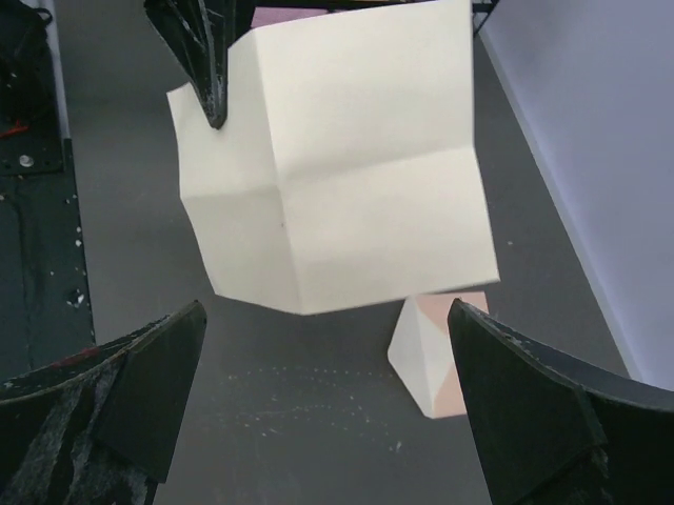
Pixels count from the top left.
- Depth check: which is nearer the camera, the point at (93, 79) or the point at (314, 251)? Reply in plain English.
- Looking at the point at (93, 79) and the point at (314, 251), the camera sits closer to the point at (314, 251).
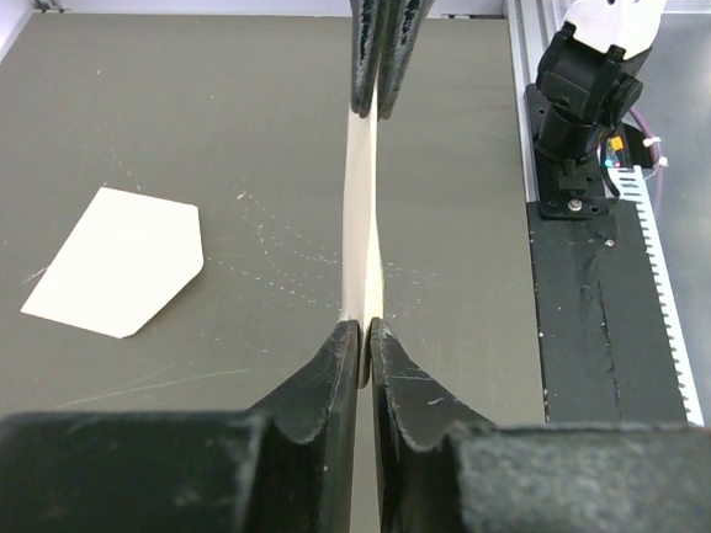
- Depth check: which is nearer the camera, the point at (478, 384) or the point at (694, 21)? Reply in plain English.
- Looking at the point at (478, 384) and the point at (694, 21), the camera sits closer to the point at (478, 384).
